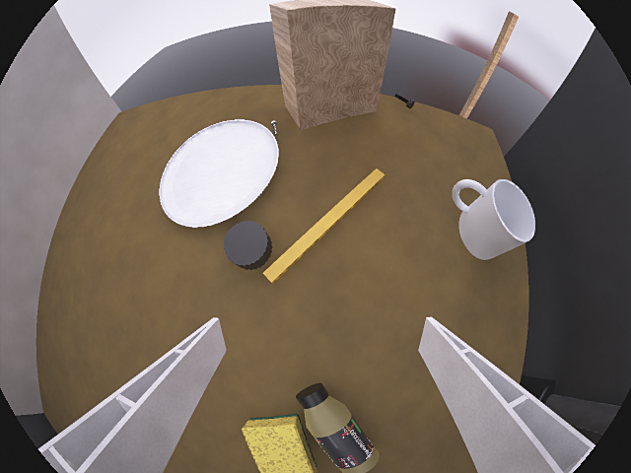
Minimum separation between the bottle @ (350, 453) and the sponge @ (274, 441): 1 cm
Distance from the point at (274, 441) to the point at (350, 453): 8 cm
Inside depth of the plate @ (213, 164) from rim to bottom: 1 cm
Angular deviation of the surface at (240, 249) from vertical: 90 deg
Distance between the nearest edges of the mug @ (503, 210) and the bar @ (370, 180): 9 cm
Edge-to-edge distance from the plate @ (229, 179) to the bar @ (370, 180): 7 cm
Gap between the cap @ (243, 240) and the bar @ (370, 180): 1 cm
